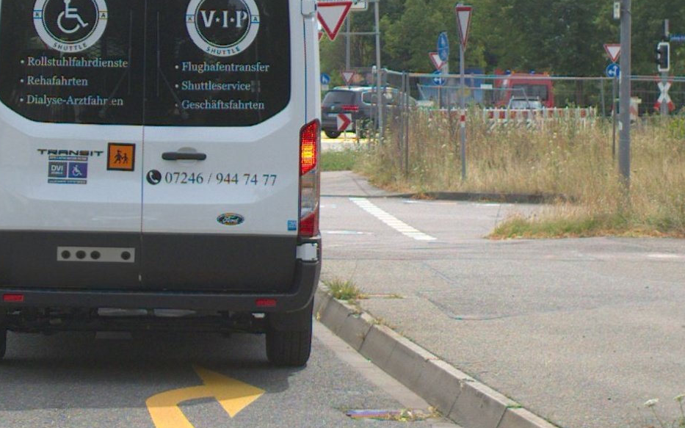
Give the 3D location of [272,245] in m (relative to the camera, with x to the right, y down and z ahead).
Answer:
(-0.36, 0.16, 13.00)

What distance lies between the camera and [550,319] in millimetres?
15968

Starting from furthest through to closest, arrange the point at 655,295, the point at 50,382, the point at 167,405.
the point at 655,295 > the point at 50,382 > the point at 167,405

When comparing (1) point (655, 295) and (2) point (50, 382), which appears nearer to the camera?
(2) point (50, 382)

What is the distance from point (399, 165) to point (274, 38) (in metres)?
29.7

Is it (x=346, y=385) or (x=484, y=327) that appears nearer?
(x=346, y=385)

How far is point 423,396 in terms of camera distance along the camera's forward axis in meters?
13.4

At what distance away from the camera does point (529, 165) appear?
40.8 meters

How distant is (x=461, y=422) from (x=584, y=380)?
28.6 inches

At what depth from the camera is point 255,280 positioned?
42.8 feet

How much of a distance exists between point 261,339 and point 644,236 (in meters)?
11.5

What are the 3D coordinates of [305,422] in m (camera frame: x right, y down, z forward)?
(-0.18, 1.01, 12.28)

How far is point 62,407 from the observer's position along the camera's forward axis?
1253 centimetres

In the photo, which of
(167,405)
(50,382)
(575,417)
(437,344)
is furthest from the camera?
(437,344)

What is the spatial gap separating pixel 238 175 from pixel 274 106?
40cm

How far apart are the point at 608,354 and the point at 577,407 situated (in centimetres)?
223

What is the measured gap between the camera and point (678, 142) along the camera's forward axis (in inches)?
1753

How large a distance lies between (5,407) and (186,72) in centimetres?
196

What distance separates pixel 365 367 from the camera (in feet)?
48.5

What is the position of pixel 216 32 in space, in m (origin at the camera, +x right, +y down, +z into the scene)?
(-0.65, -0.94, 13.05)

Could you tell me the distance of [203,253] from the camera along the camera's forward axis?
12998 mm

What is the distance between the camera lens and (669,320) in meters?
16.1

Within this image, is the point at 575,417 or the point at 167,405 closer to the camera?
the point at 575,417
